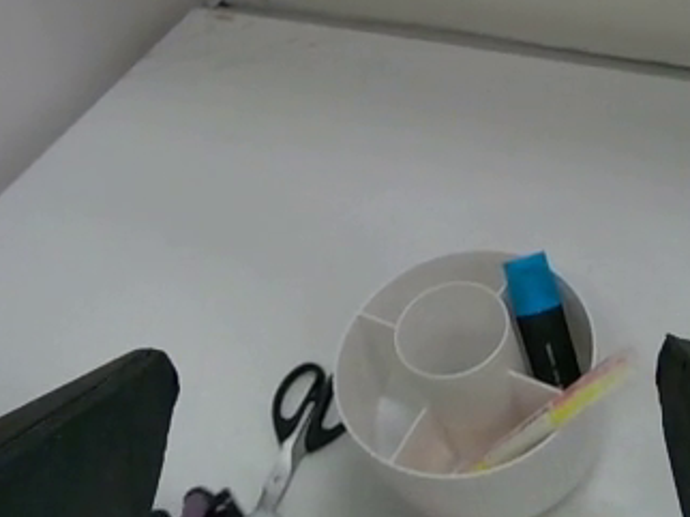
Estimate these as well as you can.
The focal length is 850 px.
depth from camera for the point at (521, 419)
Answer in metres. 0.445 m
distance from camera to the point at (309, 492) (metres)? 0.548 m
Camera-to-point at (553, 307) range (metres)? 0.467 m
The point at (211, 136) nearer to the lens than the point at (33, 412)? Write 1 for yes and 0 for no. 0
Estimate the camera's range to the point at (5, 129). Answer in metres. 0.909 m
What depth would a depth sensor at the camera report for the point at (628, 462) (metres)? 0.486 m
